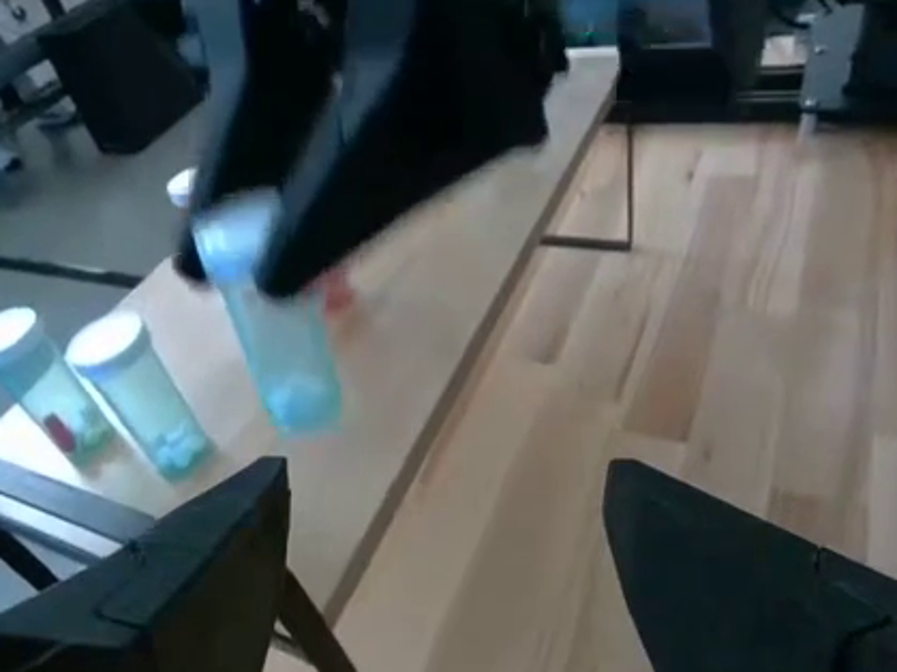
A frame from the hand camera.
Looking across the image horizontally, which side of the pale blue bottle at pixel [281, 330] are the gripper fingers on?
=> Right
Is 4 cm forward too far, in the sense that the gripper's fingertips would go past the pale blue bottle?
=> Nope
